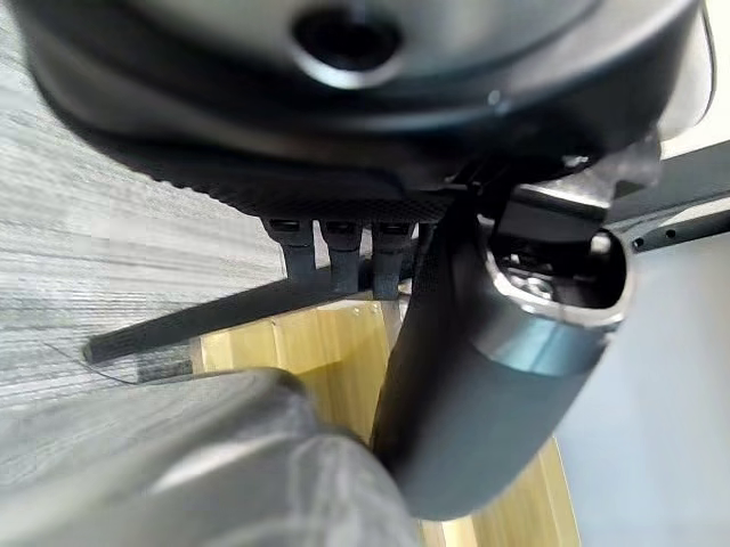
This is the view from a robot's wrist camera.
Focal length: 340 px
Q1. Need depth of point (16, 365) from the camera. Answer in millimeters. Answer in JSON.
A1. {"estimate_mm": 522}

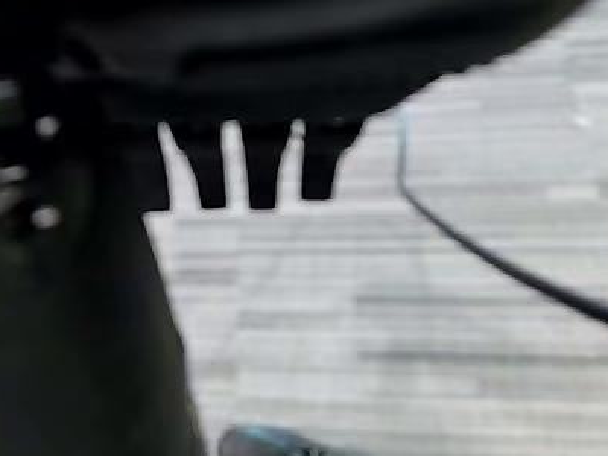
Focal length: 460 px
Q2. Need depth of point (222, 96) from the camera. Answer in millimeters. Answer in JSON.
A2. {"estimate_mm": 63}

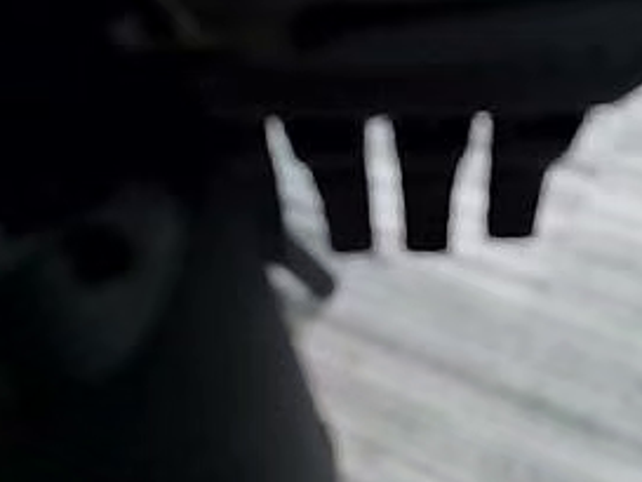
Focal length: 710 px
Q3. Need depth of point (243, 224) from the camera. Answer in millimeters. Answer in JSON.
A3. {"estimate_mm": 82}

